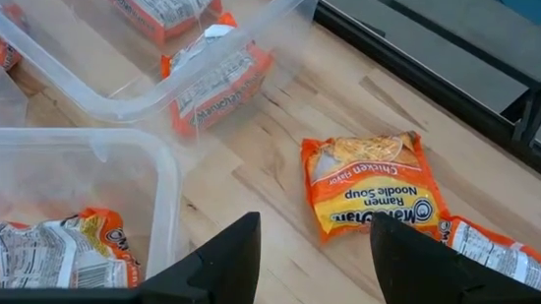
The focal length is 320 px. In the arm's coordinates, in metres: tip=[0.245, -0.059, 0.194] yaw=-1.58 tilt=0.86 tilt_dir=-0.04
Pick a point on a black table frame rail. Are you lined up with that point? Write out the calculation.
Black table frame rail: at (510, 126)
Spot straight below the gripper: (287, 301)
Offset right in the picture ≈ 0.260 m
Offset up in the picture ≈ 0.189 m
Picture right, in the arm's axes = (cos(yaw), sin(yaw)) = (cos(-1.58), sin(-1.58)) = (-0.009, -1.000)
Picture up, in the arm's axes = (-sin(yaw), cos(yaw)) = (1.000, -0.009)
Move = offset right × picture right + offset up × picture up = 0.260 × (-0.009, -1.000) + 0.189 × (1.000, -0.009) = (0.187, -0.262) m
Goal = tip + move = (0.245, -0.059) + (0.187, -0.262) = (0.432, -0.321) m
Distance to move = √(0.187² + (-0.262)²) = 0.322 m
Lined up (within 0.02 m)? 0.322 ≥ 0.02, so no
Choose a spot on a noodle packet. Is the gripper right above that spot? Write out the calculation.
Noodle packet: at (368, 176)
Spot straight below the gripper: (287, 301)
Offset right in the picture ≈ 0.074 m
Offset up in the picture ≈ 0.106 m
Picture right, in the arm's axes = (cos(yaw), sin(yaw)) = (cos(-1.58), sin(-1.58)) = (-0.009, -1.000)
Picture up, in the arm's axes = (-sin(yaw), cos(yaw)) = (1.000, -0.009)
Move = offset right × picture right + offset up × picture up = 0.074 × (-0.009, -1.000) + 0.106 × (1.000, -0.009) = (0.105, -0.075) m
Goal = tip + move = (0.245, -0.059) + (0.105, -0.075) = (0.350, -0.134) m
Distance to move = √(0.105² + (-0.075)²) = 0.129 m
Lined up (within 0.02 m)? 0.129 ≥ 0.02, so no
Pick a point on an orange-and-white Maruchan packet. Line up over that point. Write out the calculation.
Orange-and-white Maruchan packet: at (69, 253)
Spot straight below the gripper: (287, 301)
Offset right in the picture ≈ -0.152 m
Offset up in the picture ≈ 0.020 m
Picture right, in the arm's axes = (cos(yaw), sin(yaw)) = (cos(-1.58), sin(-1.58)) = (-0.009, -1.000)
Picture up, in the arm's axes = (-sin(yaw), cos(yaw)) = (1.000, -0.009)
Move = offset right × picture right + offset up × picture up = -0.152 × (-0.009, -1.000) + 0.020 × (1.000, -0.009) = (0.021, 0.152) m
Goal = tip + move = (0.245, -0.059) + (0.021, 0.152) = (0.266, 0.093) m
Distance to move = √(0.021² + 0.152²) = 0.153 m
Lined up before the move (within 0.02 m)? 0.153 ≥ 0.02, so no
